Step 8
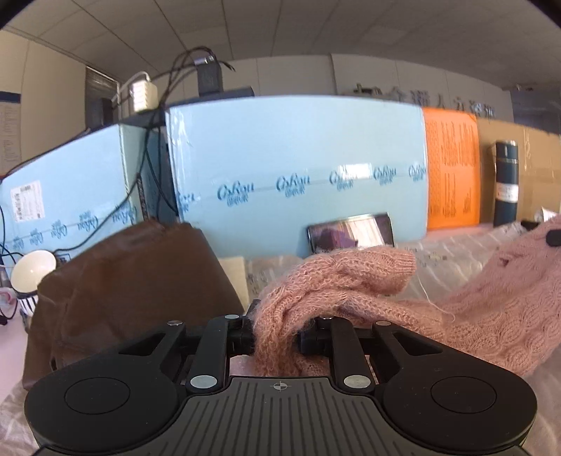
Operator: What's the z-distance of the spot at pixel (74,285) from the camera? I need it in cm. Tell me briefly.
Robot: Somewhere near 23.1 centimetres.
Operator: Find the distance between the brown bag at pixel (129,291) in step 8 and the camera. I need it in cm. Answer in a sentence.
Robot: I'd estimate 23.7 centimetres.
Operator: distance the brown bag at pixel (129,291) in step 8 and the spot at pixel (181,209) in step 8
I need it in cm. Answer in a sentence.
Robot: My estimate is 15.7 centimetres.
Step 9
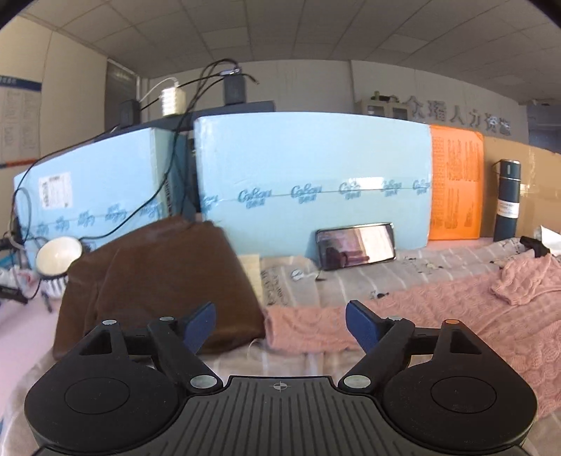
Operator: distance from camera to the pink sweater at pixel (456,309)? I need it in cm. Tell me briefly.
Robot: Approximately 27.3 centimetres.
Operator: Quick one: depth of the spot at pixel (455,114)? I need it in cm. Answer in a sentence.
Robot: It's roughly 366.0 centimetres from the lens.
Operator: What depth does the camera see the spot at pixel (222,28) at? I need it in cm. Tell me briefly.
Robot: About 231.7 centimetres from the camera.
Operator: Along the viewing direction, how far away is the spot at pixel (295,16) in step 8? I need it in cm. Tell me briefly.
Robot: Depth: 221.4 centimetres.
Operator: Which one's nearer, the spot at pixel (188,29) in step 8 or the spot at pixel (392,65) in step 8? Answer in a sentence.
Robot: It's the spot at pixel (188,29) in step 8.
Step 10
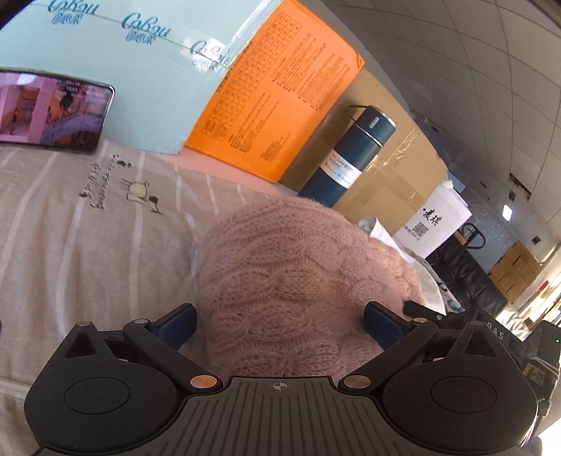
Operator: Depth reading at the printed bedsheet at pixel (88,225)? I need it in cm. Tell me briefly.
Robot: Looks like 14.0 centimetres.
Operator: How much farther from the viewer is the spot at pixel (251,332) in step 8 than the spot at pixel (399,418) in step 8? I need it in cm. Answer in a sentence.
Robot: The spot at pixel (251,332) in step 8 is farther by 5.6 centimetres.
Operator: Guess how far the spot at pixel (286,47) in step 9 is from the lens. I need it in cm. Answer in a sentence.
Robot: I'd estimate 305.0 centimetres.
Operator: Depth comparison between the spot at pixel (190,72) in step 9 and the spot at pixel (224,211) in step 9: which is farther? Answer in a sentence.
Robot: I think the spot at pixel (190,72) in step 9.
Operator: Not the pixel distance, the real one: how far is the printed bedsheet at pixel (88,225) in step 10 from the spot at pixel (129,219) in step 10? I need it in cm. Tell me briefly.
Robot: About 3.6 centimetres.
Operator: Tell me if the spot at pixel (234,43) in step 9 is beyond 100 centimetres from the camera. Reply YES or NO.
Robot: YES
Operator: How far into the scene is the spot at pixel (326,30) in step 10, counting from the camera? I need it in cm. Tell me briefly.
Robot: 30.8 centimetres.
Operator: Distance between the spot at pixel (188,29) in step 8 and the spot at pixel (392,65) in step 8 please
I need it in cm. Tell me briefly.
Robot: Roughly 331.6 centimetres.
